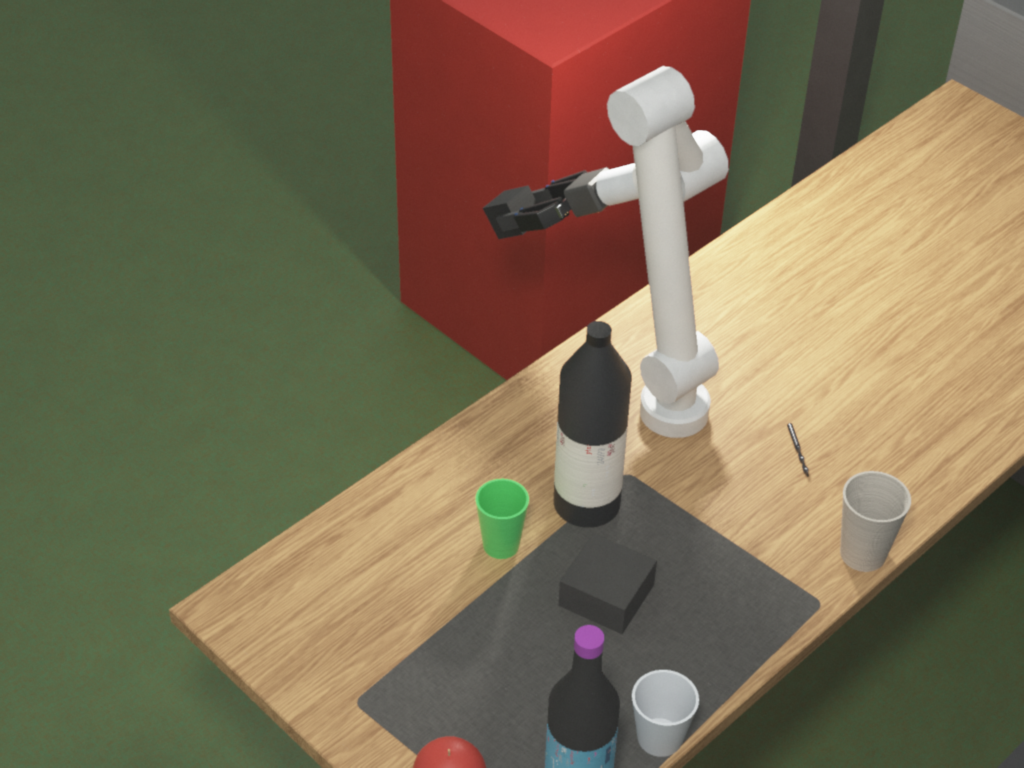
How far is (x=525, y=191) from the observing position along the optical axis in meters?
2.546

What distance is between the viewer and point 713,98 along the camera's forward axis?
3395 millimetres

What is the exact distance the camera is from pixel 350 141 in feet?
13.508

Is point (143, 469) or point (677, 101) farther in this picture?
point (143, 469)

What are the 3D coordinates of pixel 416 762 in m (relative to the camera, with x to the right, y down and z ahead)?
(-0.106, 0.421, 2.019)

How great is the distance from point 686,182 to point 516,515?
0.476 metres

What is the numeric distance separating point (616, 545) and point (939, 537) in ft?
1.453

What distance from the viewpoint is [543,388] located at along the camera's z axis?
2515 millimetres

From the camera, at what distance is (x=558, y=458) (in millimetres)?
2287

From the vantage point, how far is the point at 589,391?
2.171 m

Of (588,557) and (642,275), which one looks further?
(642,275)

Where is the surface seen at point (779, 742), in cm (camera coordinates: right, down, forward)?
(44.3, 59.4, 300.5)

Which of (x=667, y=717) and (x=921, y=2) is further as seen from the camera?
(x=921, y=2)

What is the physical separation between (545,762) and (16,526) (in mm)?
1613

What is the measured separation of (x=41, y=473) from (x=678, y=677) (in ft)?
5.585

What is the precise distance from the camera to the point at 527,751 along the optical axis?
6.888ft

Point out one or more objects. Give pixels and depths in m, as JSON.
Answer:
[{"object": "cup", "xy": [501, 516], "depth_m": 2.312}]

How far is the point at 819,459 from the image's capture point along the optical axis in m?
2.431
